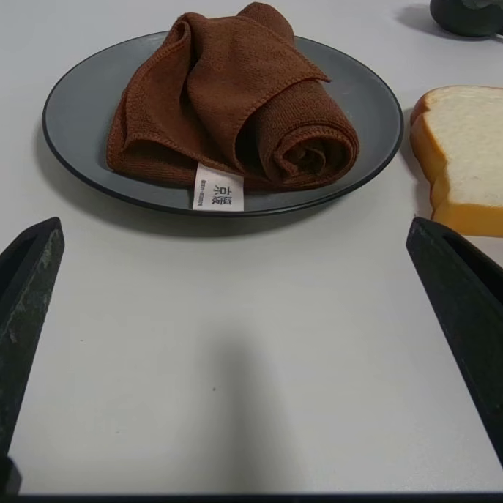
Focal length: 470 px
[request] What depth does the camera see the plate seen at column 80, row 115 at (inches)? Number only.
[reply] 12.1
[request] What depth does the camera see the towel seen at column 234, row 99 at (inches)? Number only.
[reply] 10.3
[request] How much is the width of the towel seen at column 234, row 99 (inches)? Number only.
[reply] 4.8
